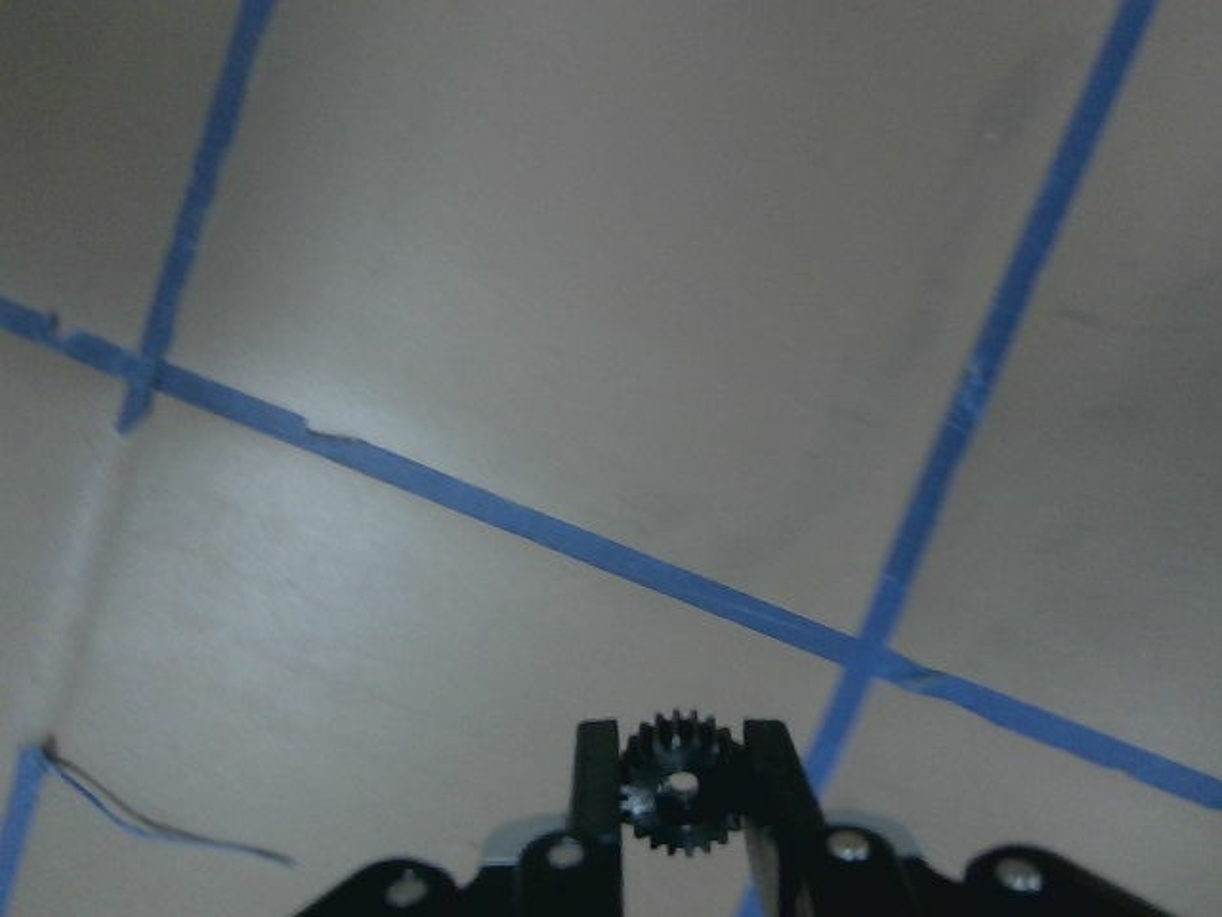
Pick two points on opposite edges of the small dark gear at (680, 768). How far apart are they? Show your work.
Real size ~ 2.1 cm
Edges: (680, 715), (680, 847)
Size in pixels = 847 - 715 = 132 px
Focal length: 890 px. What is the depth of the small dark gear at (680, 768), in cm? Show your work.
Distance = focal length * real size / size in pixels = 890 * 2.1 / 132 = 14.2 cm
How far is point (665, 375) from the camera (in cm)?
27.5
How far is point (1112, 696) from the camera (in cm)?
27.6
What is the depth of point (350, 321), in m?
0.281
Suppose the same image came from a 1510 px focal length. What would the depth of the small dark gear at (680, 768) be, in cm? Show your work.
Distance = focal length * real size / size in pixels = 1510 * 2.1 / 132 = 24.0 cm
